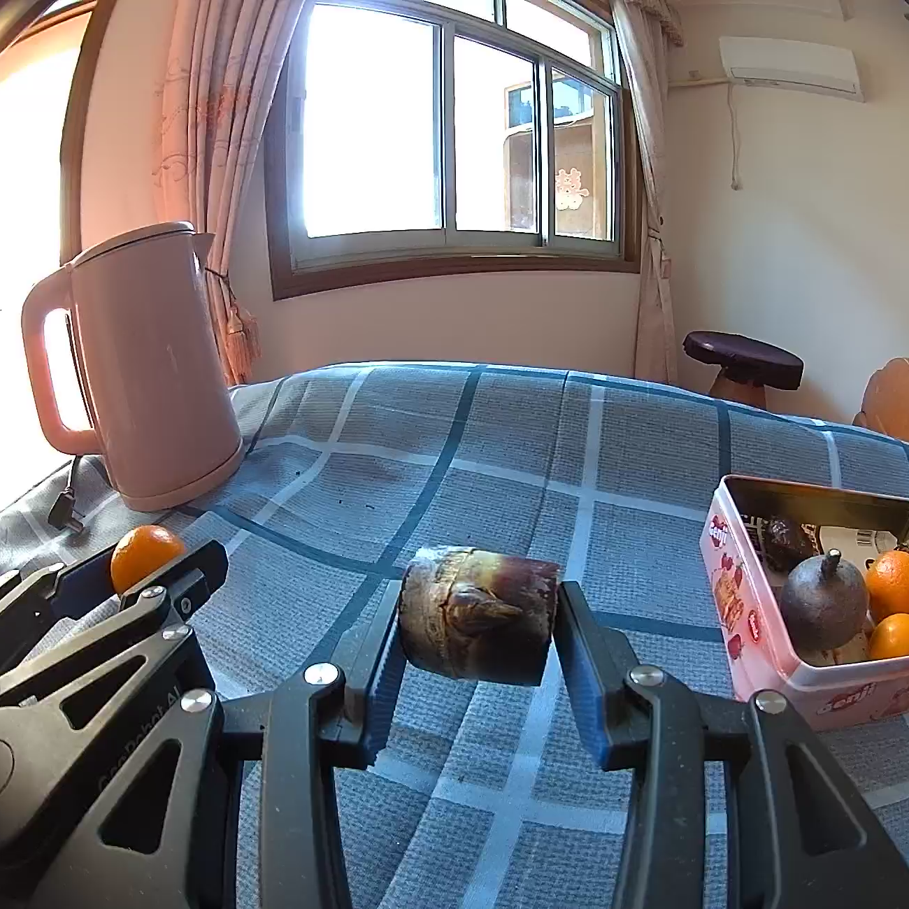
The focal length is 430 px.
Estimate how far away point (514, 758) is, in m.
0.142
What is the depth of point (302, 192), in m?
0.877
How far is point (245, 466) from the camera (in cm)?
35.2
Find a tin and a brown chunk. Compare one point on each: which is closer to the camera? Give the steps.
Tin: pixel (755, 630), depth ≈ 15.1 cm
Brown chunk: pixel (479, 612), depth ≈ 9.4 cm
Depths: 9.4 < 15.1
Closer: brown chunk
